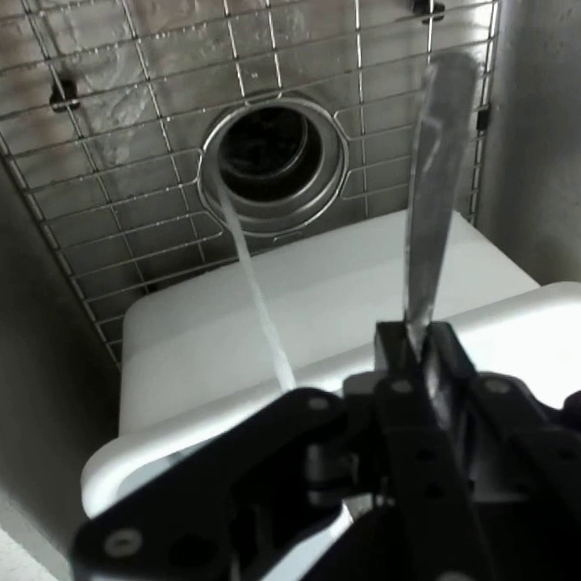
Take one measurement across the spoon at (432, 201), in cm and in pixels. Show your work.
True span: about 1.1 cm
Opposite edges: (411, 197), (453, 205)
Apparent span = sqrt((453 - 411)^2 + (205 - 197)^2) = 43 px
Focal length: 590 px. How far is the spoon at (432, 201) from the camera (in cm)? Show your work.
Distance from the camera = focal length * true span / apparent span = 590 * 1.1 / 43 = 15.1 cm
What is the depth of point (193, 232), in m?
0.477
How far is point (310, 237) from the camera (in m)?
0.500
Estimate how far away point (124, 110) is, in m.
0.400
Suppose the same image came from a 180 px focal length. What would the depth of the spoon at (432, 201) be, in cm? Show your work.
Distance from the camera = focal length * true span / apparent span = 180 * 1.1 / 43 = 4.6 cm
